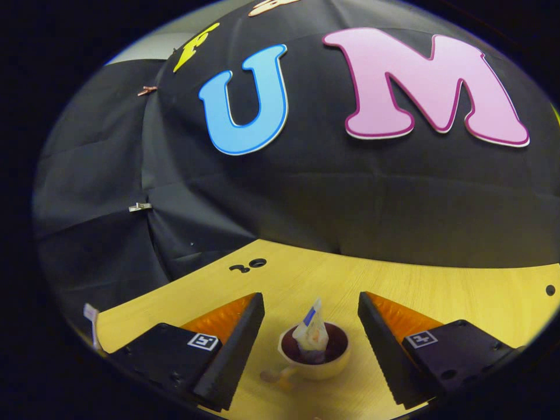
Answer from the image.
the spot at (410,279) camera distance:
30.9 cm
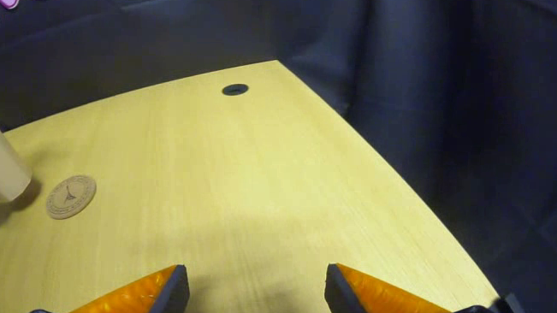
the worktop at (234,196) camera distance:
30.8 cm
